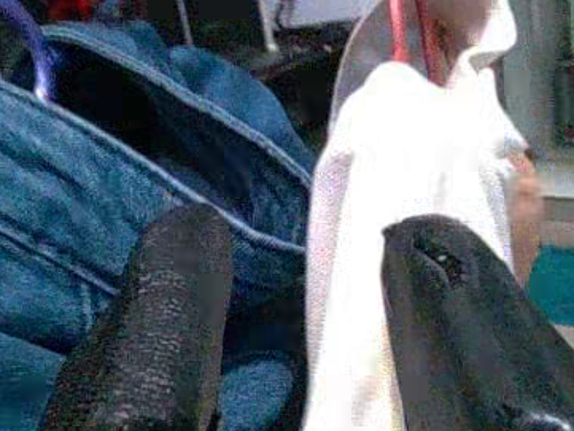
Q: Check whether the camera can see a white cloth. Write 1 for yes and 0 for no.
A: 1
Q: How far away from the viewer does pixel (403, 209) sit? A rough figure will do. Reply in plain English.
A: The distance from the camera to pixel (403, 209) is 12 cm.
